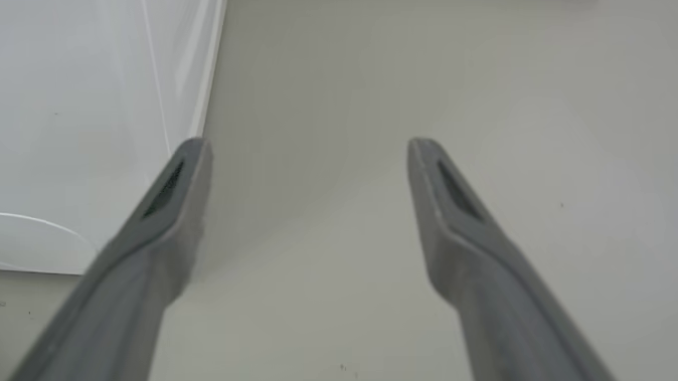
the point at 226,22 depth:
75.0 cm
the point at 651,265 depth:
59.1 cm
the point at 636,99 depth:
75.4 cm
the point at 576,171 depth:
65.9 cm
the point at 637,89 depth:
76.9 cm
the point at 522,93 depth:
73.2 cm
